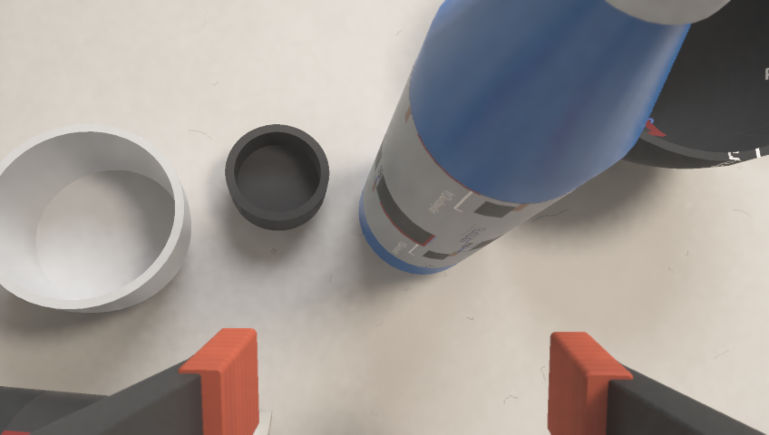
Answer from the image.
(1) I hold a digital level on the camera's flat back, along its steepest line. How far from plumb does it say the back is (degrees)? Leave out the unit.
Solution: 71
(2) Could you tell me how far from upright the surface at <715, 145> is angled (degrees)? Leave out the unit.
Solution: 27
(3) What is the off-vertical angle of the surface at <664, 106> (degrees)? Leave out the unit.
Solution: 41
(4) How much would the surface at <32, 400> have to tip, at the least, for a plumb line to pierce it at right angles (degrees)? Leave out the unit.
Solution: 71
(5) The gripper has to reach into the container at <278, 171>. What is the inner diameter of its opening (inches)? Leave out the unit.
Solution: 1.3
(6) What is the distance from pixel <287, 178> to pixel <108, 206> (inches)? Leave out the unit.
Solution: 2.6
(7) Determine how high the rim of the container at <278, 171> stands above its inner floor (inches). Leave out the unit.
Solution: 0.5
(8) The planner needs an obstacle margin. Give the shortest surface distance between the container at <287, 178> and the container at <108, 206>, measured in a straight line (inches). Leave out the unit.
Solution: 0.6
